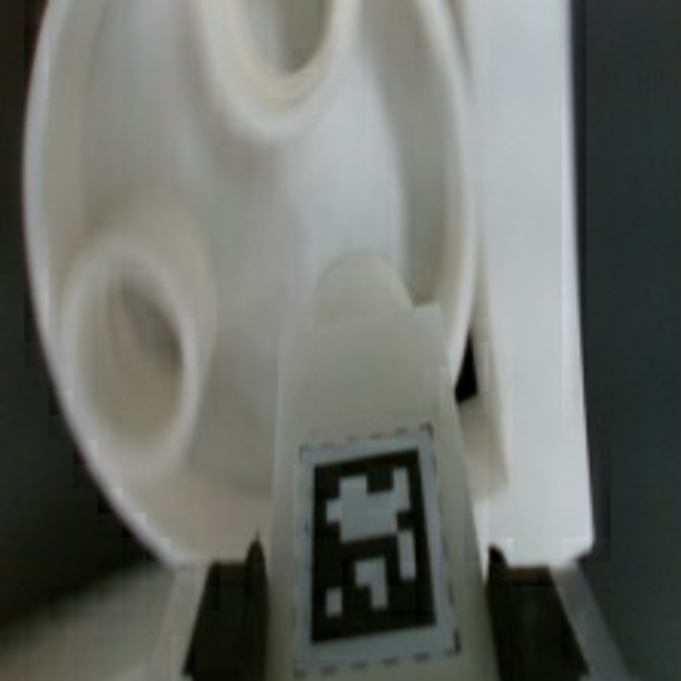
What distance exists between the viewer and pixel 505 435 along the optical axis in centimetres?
12.1

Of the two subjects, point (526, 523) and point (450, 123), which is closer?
point (450, 123)

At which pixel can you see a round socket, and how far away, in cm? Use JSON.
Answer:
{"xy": [138, 325], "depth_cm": 13.2}

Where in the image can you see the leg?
(380, 459)

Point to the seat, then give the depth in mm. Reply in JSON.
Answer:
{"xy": [215, 184], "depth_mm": 126}

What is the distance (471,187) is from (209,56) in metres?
0.06

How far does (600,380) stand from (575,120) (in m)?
0.05

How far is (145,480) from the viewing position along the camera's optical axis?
0.13 metres

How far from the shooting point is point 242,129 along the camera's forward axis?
123 mm

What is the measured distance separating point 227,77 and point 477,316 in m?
0.07

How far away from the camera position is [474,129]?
0.339 ft

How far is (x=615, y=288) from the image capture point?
0.14 m

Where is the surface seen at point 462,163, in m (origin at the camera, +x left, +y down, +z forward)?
(-0.027, -0.022, 0.105)

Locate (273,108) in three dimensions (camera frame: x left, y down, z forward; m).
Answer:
(0.017, -0.033, 0.121)

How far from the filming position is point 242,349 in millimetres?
137

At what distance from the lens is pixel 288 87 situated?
0.397ft

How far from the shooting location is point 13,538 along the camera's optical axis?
161mm

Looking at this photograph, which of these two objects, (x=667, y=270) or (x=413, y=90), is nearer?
(x=413, y=90)

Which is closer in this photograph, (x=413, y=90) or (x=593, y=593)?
(x=413, y=90)

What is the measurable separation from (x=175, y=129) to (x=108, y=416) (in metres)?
0.04
